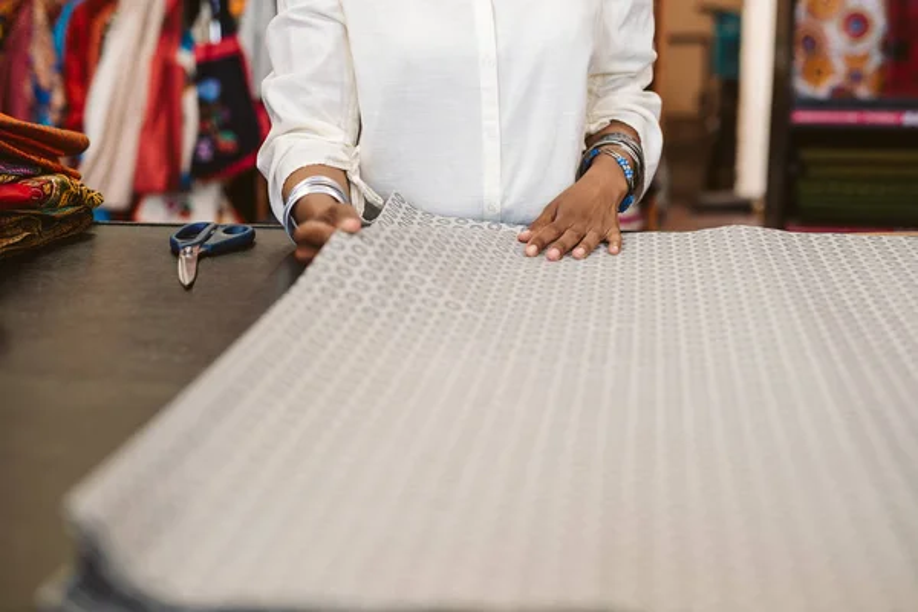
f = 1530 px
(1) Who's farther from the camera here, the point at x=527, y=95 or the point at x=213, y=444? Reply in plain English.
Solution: As for the point at x=527, y=95 and the point at x=213, y=444, the farther away is the point at x=527, y=95.
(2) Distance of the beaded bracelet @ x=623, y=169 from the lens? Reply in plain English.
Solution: In camera coordinates, the beaded bracelet @ x=623, y=169 has a depth of 2.11 m.
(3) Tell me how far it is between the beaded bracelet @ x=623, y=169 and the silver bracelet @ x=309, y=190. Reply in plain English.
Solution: In the real scene, the beaded bracelet @ x=623, y=169 and the silver bracelet @ x=309, y=190 are separated by 0.44 m, point to point.
